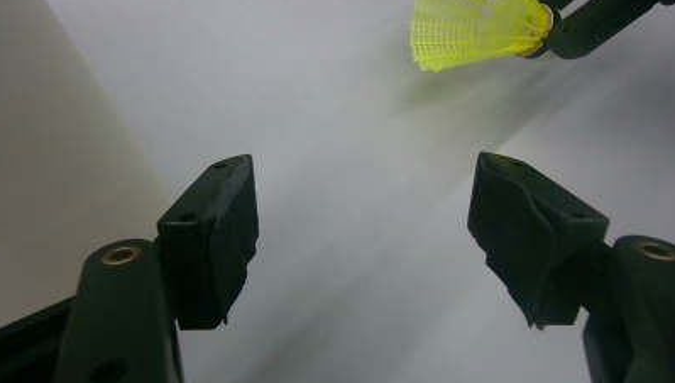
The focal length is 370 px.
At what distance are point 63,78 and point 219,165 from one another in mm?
173

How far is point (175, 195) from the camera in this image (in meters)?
0.179

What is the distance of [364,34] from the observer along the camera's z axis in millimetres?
248

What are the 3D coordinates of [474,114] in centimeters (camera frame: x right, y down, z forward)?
(8.3, -4.7, 22.2)

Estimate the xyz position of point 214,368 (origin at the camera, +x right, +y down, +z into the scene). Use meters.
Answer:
(-0.049, 0.070, 0.144)

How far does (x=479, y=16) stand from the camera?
185mm

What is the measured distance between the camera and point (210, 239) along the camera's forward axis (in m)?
0.075

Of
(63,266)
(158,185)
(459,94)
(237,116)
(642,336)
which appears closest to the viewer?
(642,336)

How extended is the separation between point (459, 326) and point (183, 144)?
0.162 meters

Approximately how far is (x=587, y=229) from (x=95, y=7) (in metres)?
0.294

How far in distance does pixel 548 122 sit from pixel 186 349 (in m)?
0.231

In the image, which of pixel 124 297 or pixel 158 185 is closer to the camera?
pixel 124 297

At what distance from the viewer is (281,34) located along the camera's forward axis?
0.241 meters

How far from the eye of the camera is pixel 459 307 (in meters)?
0.164

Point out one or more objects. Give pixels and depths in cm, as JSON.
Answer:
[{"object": "shuttlecock", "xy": [476, 26], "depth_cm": 18.7}]

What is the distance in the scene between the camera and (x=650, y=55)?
0.864 feet

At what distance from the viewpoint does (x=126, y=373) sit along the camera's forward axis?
0.050 meters

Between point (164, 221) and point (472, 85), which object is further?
point (472, 85)
